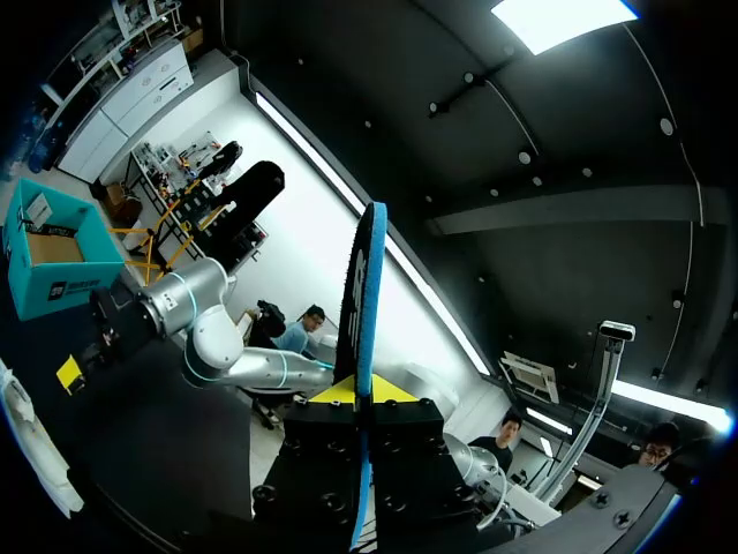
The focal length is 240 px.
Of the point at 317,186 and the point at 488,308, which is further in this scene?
the point at 488,308

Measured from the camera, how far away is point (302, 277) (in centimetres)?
312.2

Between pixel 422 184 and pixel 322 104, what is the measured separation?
1818mm

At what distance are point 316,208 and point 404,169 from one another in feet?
4.416

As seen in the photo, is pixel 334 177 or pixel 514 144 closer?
pixel 514 144

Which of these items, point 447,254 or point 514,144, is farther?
point 447,254

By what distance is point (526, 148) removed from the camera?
1.552 meters

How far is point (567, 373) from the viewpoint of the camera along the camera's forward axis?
2.418 m

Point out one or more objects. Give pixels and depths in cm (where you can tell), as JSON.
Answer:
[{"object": "shoebox", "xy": [52, 247]}, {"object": "insole", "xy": [369, 300], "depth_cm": 9.5}]

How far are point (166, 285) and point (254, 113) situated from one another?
3734 mm

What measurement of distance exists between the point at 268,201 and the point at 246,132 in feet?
5.774

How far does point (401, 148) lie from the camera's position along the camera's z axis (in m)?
2.867

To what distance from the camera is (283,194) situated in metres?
2.964

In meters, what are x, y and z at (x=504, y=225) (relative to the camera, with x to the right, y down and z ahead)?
(1.321, -0.551, 2.033)

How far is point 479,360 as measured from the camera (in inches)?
157.28

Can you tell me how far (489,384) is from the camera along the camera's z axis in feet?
14.094

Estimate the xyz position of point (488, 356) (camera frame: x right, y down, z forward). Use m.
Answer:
(2.210, 1.330, 3.914)

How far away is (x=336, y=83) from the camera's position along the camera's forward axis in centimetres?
261.7
